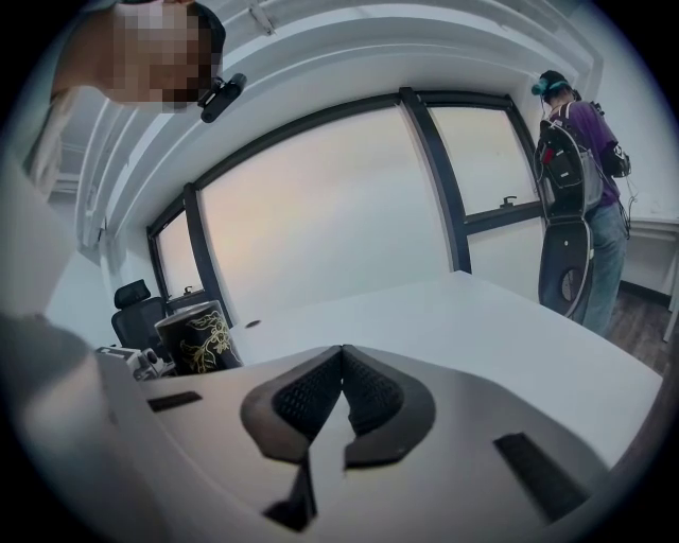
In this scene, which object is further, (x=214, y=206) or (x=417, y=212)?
(x=214, y=206)

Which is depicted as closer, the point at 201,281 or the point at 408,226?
the point at 408,226

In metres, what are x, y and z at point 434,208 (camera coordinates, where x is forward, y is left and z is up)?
(0.818, -0.535, 0.334)

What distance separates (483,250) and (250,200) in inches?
61.19

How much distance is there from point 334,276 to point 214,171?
48.26 inches

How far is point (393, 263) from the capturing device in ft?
2.96

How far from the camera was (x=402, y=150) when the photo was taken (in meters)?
0.79

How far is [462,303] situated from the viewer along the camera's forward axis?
0.34 metres

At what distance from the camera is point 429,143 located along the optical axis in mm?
707

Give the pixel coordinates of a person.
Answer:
(596,129)

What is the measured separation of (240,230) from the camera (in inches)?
40.21

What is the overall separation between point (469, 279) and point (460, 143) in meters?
0.92

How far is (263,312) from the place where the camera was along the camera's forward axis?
109.7cm

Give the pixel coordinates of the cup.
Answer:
(196, 339)

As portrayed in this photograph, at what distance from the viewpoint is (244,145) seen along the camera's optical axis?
86.9 cm

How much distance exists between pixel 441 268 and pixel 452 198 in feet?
1.33

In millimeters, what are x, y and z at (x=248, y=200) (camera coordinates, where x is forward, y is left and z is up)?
(977, 640, 454)

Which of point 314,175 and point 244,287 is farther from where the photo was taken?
point 244,287

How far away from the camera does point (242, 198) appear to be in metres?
0.98
